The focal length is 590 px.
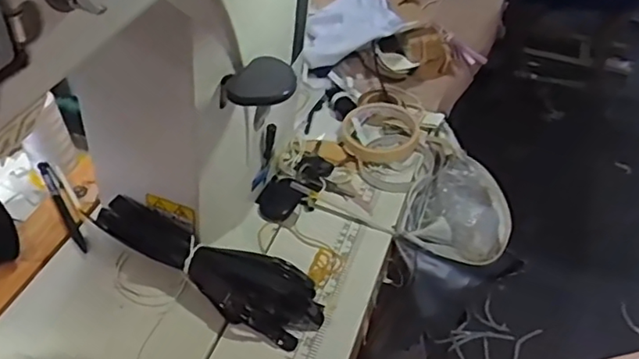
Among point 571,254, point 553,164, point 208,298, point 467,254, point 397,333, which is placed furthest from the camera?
point 553,164

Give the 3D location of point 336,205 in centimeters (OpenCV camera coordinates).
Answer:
(1.8, 2.8, 62.0)

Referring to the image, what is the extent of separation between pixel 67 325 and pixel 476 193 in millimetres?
451

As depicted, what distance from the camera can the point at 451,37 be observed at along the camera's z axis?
0.839 meters

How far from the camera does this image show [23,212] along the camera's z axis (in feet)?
2.046

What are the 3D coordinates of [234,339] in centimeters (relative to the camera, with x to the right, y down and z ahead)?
(-7.4, 14.0, 51.0)

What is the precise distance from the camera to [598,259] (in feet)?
4.926

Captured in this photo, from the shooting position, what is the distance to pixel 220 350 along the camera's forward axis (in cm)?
50.4

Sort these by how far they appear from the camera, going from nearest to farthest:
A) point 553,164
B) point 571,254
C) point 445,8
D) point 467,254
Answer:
1. point 467,254
2. point 445,8
3. point 571,254
4. point 553,164

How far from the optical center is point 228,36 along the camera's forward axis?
41.6cm

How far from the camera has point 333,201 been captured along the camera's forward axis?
622 millimetres

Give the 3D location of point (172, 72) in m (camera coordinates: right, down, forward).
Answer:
(-0.108, -0.079, 0.430)

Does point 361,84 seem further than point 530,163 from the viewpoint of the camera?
No

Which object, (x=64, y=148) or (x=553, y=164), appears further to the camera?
(x=553, y=164)

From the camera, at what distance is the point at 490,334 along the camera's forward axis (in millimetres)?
1317

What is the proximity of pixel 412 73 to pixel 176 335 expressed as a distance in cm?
45.7

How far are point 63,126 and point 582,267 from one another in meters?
1.300

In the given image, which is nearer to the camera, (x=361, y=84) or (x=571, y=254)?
(x=361, y=84)

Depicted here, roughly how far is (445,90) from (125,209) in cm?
46.0

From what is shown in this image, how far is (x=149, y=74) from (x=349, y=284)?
26.2 centimetres

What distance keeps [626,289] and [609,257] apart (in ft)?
0.301

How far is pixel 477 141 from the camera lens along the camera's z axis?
1.727 meters

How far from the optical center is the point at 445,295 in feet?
2.217
